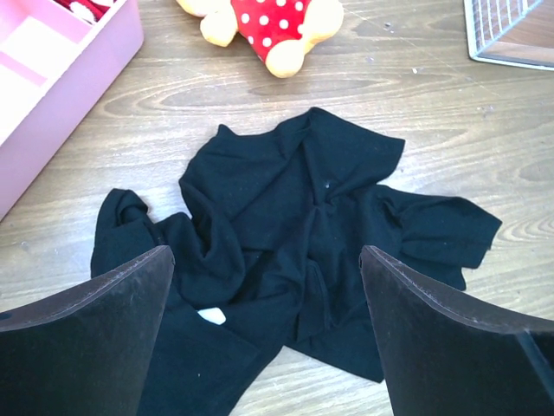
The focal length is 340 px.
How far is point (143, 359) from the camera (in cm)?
11.9
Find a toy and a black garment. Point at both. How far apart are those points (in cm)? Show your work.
Toy: at (281, 29), depth ≈ 33.6 cm
Black garment: at (287, 203), depth ≈ 35.4 cm
Gap in the image plane ≈ 17.3 cm
Depth gap = 35.4 - 33.6 = 1.8 cm
Total distance = √(gap in the image plane² + depth gap²) = √(17.3² + 1.8²) = 17.4 cm
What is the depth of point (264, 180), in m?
0.349
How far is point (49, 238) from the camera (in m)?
0.322
